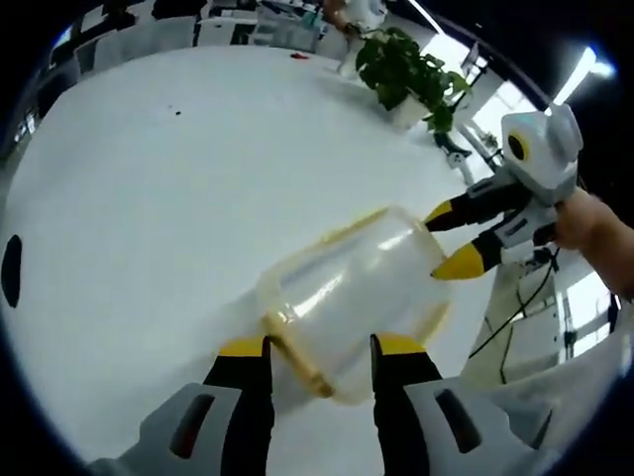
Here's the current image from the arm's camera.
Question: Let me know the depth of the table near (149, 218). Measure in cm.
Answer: around 16.2 cm

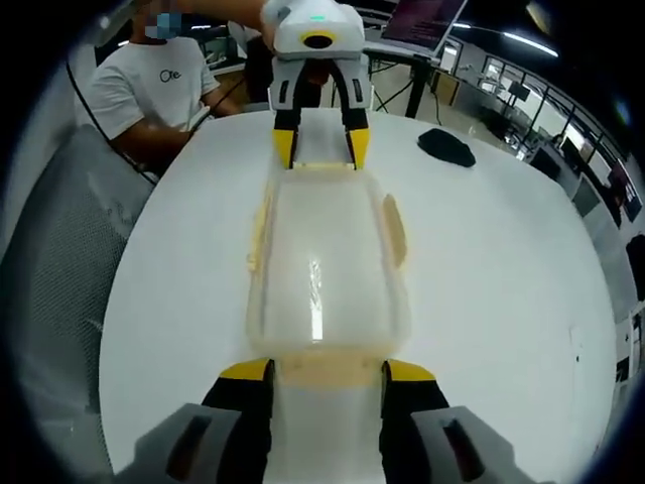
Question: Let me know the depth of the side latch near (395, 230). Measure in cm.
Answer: around 17.2 cm

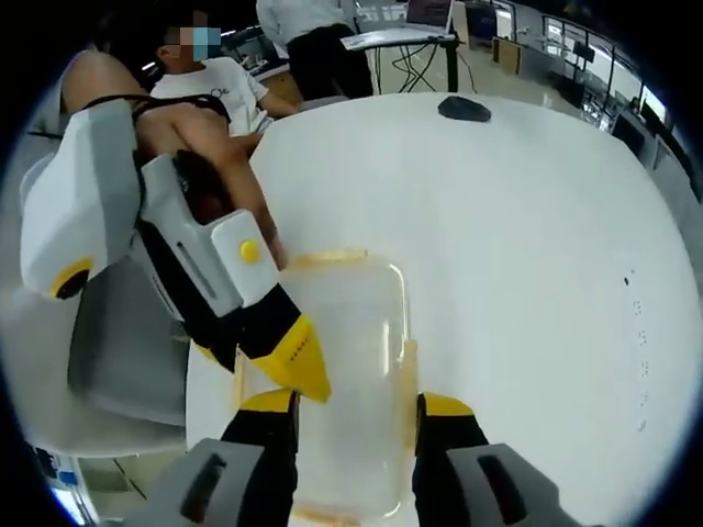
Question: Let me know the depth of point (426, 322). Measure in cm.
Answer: around 19.4 cm

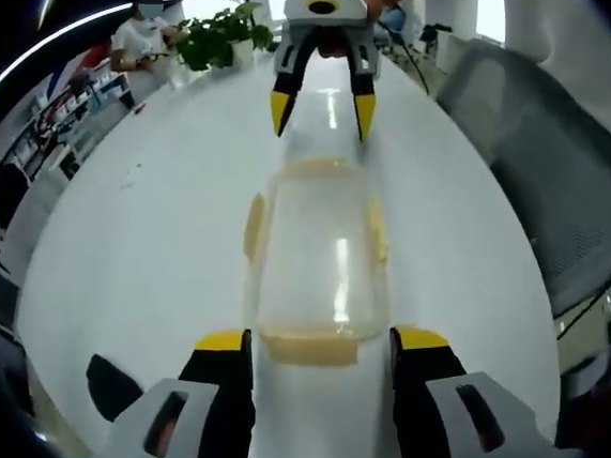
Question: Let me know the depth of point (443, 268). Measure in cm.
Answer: around 16.5 cm

